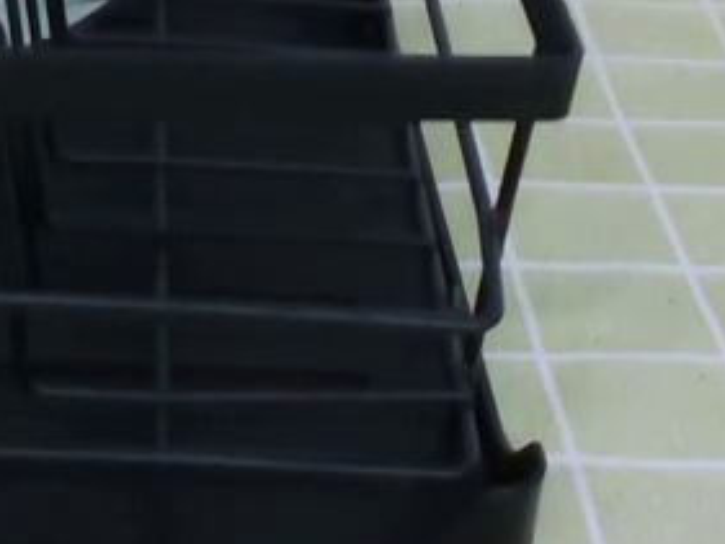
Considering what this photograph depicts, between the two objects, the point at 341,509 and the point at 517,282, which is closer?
the point at 341,509

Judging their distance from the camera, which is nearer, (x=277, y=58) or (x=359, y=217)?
(x=277, y=58)

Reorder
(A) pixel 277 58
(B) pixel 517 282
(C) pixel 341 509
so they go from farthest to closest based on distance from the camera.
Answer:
(B) pixel 517 282, (C) pixel 341 509, (A) pixel 277 58

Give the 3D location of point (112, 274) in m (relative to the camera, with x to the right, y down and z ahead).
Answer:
(-0.065, 0.001, 0.407)

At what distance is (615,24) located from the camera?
560mm

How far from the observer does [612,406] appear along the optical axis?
0.395 meters

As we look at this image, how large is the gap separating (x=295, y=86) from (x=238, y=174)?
0.199 m

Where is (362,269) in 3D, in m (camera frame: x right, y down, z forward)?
(0.000, -0.001, 0.420)

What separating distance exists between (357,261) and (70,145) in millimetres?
94

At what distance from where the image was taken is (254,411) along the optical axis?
362mm

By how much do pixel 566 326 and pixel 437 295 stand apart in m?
0.036

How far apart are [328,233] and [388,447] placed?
9.2cm

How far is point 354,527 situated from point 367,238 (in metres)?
0.115

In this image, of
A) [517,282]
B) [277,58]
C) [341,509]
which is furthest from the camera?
[517,282]

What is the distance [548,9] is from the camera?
0.280 m

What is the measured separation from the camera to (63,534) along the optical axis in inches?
12.67

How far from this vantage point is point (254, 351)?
38.0cm

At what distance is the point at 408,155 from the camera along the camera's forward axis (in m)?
0.464

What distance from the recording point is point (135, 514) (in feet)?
1.077

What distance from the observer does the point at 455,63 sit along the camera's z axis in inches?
10.13

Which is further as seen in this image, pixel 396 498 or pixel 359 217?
pixel 359 217

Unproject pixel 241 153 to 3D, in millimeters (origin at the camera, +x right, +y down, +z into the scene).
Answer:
(-35, -35, 458)
